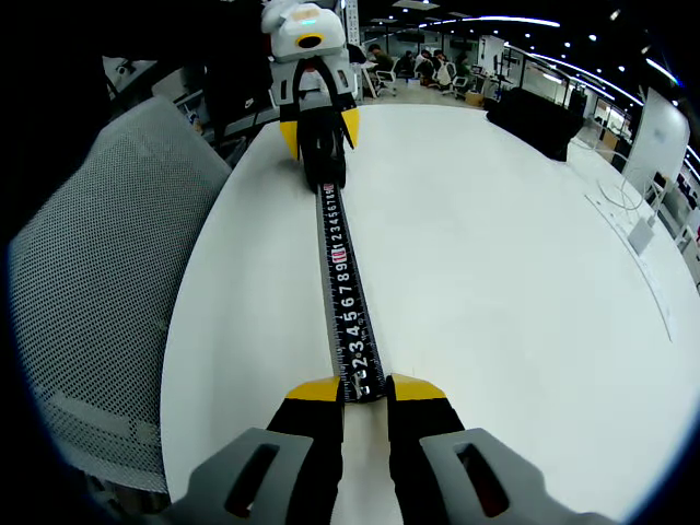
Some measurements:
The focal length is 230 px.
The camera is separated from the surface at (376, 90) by 3.144 meters.
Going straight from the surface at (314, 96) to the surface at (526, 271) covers 1.143 meters.
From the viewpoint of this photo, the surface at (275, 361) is 0.134 meters away.
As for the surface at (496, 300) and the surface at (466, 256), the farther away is the surface at (466, 256).
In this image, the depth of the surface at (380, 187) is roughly 0.240 meters.
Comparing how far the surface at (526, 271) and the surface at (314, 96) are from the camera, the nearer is the surface at (526, 271).
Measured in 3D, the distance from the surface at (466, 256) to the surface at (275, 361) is 0.162 meters.
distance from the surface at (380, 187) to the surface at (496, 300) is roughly 0.163 meters
